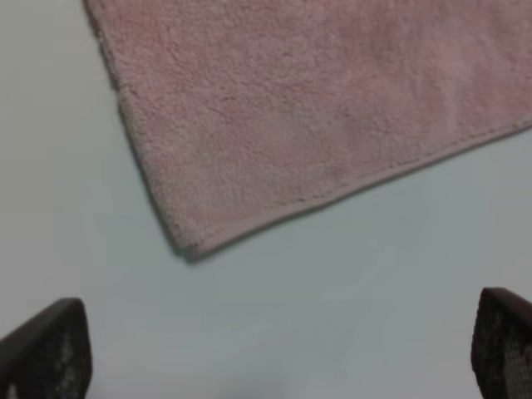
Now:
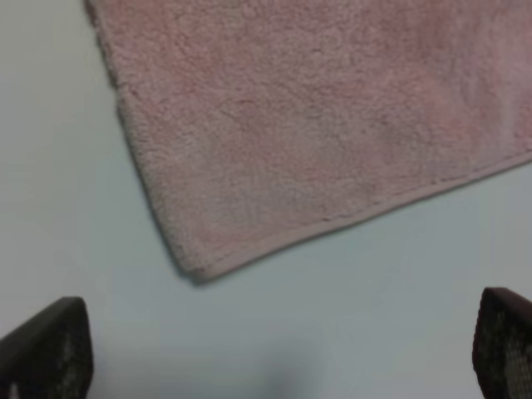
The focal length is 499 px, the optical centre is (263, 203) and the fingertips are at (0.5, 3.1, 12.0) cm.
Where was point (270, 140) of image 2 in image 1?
[250, 131]
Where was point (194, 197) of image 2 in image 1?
[187, 182]
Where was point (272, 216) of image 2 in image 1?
[254, 197]
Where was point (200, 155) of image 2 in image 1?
[191, 144]
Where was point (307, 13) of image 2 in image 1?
[277, 23]
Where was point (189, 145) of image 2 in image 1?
[182, 137]
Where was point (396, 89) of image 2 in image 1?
[355, 86]
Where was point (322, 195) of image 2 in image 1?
[297, 178]
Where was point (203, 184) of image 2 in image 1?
[194, 170]
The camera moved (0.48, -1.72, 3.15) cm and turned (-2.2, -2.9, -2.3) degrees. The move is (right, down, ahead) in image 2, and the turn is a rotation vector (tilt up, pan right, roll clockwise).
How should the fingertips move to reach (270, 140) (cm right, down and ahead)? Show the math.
Match in image 1: (250, 131)
Lens distortion: small
Without the rotation = (250, 131) rotated by (2.2, 2.9, 2.3) degrees = (279, 111)
Disparity in y = 111 - 140 = -29 px
Pixels from centre = 111 - 203 = -92 px
Depth = (focal length * move down - pixels from centre * move ahead) / disparity = (499 * (-1.72) - (-92) * 3.15) / (-29) = (-858.28 - (-289.8)) / (-29) = -568.48 / (-29) = 19.6 cm
Right of the camera = (x - centre x) * depth / focal length = (270 - 263) * 19.6 / 499 = 0.3 cm
Down from the camera = (y - centre y) * depth / focal length = (140 - 203) * 19.6 / 499 = -2.5 cm
From the fingertips = (right, down, depth) - fingertips = (0.3, -2.5, 19.6) - (0.5, 3.1, 12.0) = (-0.2, -5.6, 7.6) cm
Between the fingers? no
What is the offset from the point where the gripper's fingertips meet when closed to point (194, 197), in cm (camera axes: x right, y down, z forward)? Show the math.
Match in image 1: (187, 182)
Lens distortion: small
Without the rotation = (187, 182) rotated by (2.2, 2.9, 2.3) degrees = (214, 160)
Disparity in y = 160 - 197 = -37 px
Pixels from centre = 160 - 203 = -43 px
Depth = (focal length * move down - pixels from centre * move ahead) / disparity = (499 * (-1.72) - (-43) * 3.15) / (-37) = (-858.28 - (-135.45)) / (-37) = -722.83 / (-37) = 19.5 cm
Right of the camera = (x - centre x) * depth / focal length = (194 - 263) * 19.5 / 499 = -2.7 cm
Down from the camera = (y - centre y) * depth / focal length = (197 - 203) * 19.5 / 499 = -0.2 cm
From the fingertips = (right, down, depth) - fingertips = (-2.7, -0.2, 19.5) - (0.5, 3.1, 12.0) = (-3.2, -3.3, 7.5) cm
Between the fingers? no
